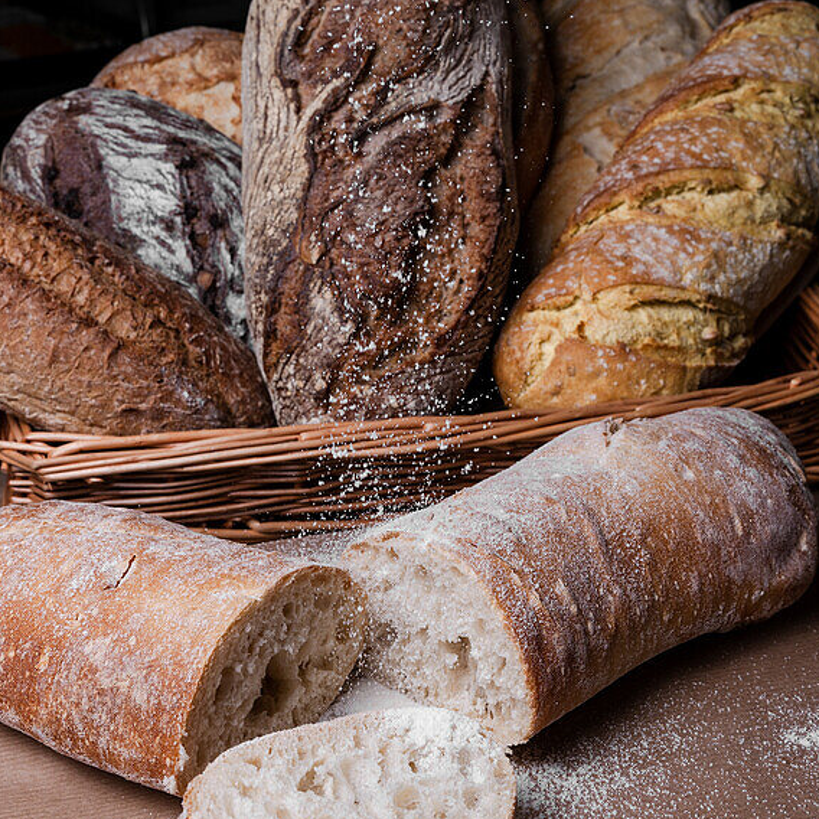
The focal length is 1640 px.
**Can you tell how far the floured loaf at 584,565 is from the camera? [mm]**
Depth: 582 mm.

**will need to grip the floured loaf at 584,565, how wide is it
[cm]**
Around 8.5 cm, I'd say.

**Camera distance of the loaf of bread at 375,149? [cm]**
I'd say 73.4 cm.

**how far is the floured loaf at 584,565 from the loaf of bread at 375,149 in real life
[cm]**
About 23.2 cm apart.

